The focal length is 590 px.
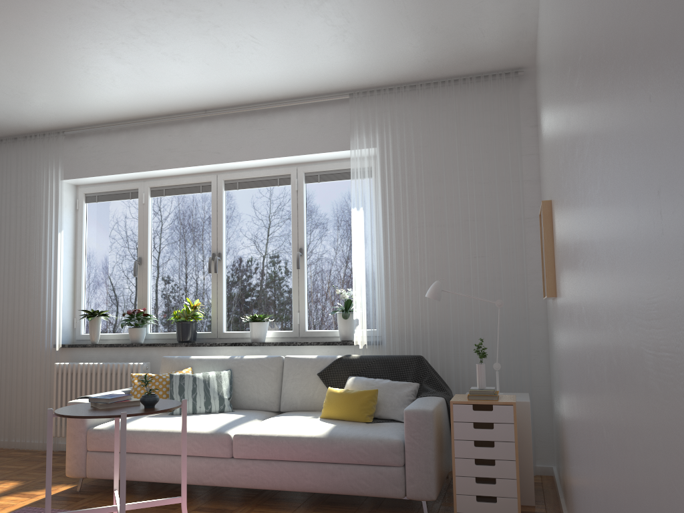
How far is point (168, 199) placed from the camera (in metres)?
5.45

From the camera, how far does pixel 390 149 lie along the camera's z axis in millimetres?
4534

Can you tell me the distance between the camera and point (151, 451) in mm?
3722

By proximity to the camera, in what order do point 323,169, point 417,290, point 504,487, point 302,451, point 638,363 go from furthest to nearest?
1. point 323,169
2. point 417,290
3. point 302,451
4. point 504,487
5. point 638,363

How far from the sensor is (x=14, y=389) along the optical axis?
5.38 m

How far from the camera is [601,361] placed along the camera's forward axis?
1.53m

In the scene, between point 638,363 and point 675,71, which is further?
point 638,363

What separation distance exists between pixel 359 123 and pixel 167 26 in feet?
5.29

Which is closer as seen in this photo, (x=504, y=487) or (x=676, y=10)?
(x=676, y=10)

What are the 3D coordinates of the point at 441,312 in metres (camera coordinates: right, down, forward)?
(0.73, 0.33, 4.32)

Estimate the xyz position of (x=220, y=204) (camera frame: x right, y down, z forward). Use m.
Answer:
(-1.08, -0.55, 5.25)

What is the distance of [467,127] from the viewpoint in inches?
172

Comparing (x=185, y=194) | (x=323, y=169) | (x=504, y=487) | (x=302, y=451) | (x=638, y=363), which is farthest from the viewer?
(x=185, y=194)

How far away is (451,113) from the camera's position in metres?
4.43

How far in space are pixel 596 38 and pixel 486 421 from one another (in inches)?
90.5

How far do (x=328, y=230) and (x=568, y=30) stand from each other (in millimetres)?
3199

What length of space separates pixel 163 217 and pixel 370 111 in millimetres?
2183

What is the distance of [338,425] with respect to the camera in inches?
141

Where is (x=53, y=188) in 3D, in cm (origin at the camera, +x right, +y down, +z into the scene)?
(-265, -72, 543)

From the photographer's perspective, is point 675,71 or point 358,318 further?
point 358,318

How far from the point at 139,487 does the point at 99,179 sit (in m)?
2.88

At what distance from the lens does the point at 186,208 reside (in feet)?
17.7

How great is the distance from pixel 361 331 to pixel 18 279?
331cm
